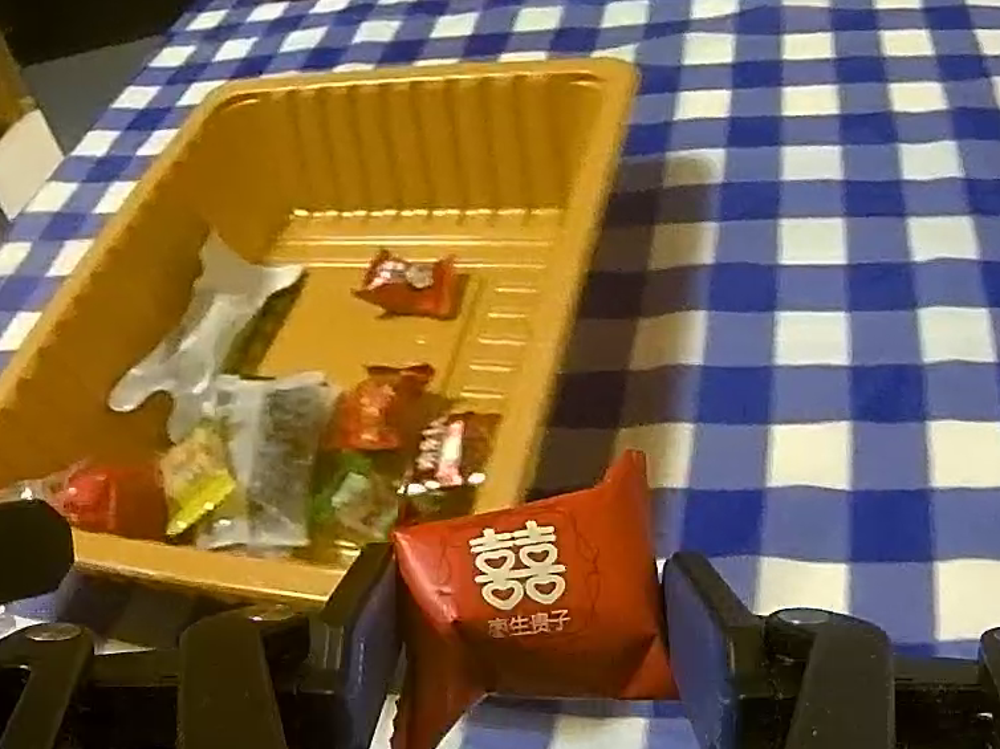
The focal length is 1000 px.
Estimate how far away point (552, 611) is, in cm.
13.4
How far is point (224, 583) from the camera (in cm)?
26.2
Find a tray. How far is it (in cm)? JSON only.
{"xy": [487, 167], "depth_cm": 45.9}
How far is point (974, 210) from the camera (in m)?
0.396
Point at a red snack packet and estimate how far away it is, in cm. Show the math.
Location: (399, 287)
Edge pixels: (362, 279), (457, 289)
Span in pixels = √((457 − 362)² + (289 − 279)²) = 96 px
Physical span ≈ 4.1 cm
Distance from the camera = focal length × physical span ÷ span in pixels = 1000 × 4.1 ÷ 96 = 42.7 cm
